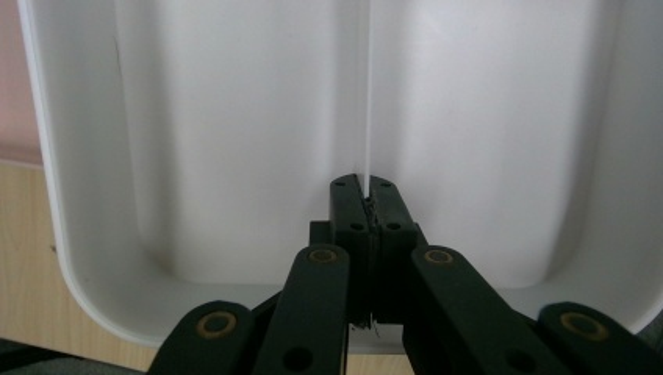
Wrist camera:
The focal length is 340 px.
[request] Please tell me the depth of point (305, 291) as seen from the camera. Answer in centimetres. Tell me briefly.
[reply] Point (305, 291) sits 6.3 centimetres from the camera.
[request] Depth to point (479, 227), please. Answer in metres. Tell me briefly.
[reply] The distance from the camera to point (479, 227) is 0.177 metres.
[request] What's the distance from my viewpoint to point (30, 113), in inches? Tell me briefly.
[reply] From where the picture was taken, point (30, 113) is about 10.9 inches away.
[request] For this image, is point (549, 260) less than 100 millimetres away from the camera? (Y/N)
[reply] N.
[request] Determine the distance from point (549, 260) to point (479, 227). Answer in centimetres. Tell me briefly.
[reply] The Euclidean distance from point (549, 260) to point (479, 227) measures 4.2 centimetres.
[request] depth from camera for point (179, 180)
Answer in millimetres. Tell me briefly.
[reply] Along the camera's viewing axis, point (179, 180) is 181 millimetres out.
